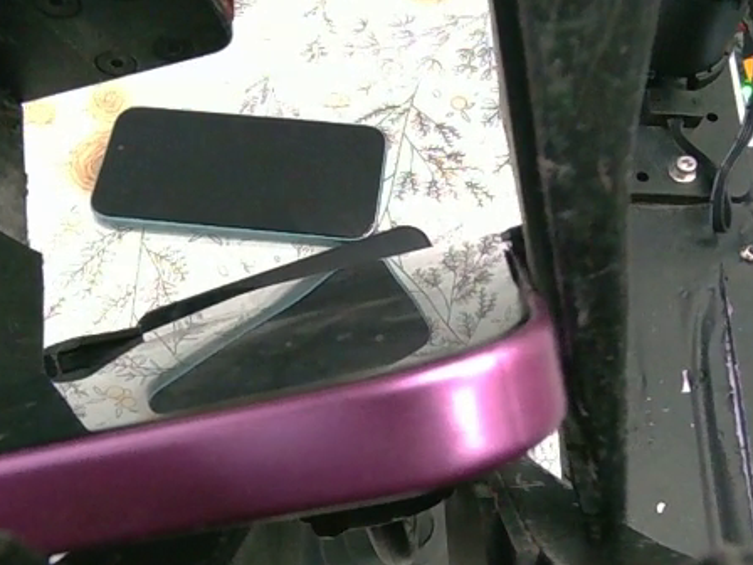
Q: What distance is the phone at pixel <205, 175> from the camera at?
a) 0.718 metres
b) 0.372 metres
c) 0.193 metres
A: b) 0.372 metres
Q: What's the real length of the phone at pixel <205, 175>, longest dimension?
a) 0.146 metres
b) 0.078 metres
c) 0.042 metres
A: a) 0.146 metres
